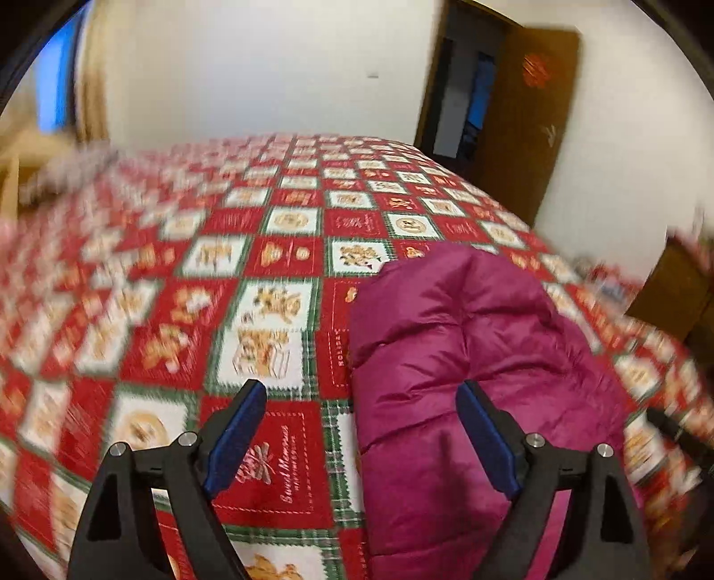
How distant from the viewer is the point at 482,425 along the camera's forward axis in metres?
0.08

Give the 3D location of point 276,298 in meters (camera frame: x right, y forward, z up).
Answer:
(-0.093, 0.300, 0.010)

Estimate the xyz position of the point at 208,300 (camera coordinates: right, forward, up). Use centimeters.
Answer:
(-17.3, 28.3, 0.8)

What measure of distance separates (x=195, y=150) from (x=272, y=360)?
112.1cm

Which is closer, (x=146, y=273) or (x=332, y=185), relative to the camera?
(x=146, y=273)

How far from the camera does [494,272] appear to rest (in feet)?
0.70

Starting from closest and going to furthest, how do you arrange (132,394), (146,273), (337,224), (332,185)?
(132,394) → (146,273) → (337,224) → (332,185)

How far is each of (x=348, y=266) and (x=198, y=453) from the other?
1.037ft

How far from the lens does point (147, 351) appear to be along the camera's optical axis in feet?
0.72

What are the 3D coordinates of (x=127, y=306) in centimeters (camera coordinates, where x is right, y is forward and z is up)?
(-29.1, 25.4, 0.1)

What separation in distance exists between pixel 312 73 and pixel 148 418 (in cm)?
216.4

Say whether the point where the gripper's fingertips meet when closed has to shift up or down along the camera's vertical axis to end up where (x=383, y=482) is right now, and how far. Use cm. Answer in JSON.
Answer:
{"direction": "down", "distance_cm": 7.0}

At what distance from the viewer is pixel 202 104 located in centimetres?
129.9

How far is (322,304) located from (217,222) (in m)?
0.27

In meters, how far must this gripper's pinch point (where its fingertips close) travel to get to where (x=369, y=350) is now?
0.08

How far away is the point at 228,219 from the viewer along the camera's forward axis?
423 mm

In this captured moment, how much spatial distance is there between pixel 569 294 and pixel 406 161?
733 mm

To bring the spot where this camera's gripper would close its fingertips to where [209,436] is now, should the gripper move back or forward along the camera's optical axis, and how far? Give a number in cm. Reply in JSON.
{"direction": "back", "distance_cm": 6.0}

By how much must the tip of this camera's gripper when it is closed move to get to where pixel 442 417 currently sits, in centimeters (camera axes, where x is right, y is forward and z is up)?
(5.2, 2.6, -3.4)

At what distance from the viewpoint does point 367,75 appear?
4.959 feet

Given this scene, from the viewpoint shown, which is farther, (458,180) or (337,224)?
(458,180)

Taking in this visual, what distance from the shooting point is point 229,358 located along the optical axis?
0.23m

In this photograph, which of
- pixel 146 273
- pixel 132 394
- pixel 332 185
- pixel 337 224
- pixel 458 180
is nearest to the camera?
pixel 132 394

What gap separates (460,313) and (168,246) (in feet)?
1.37

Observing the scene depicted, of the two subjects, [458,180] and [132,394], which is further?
[458,180]

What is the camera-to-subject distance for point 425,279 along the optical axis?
0.22 m

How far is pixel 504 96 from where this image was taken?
72.89 inches
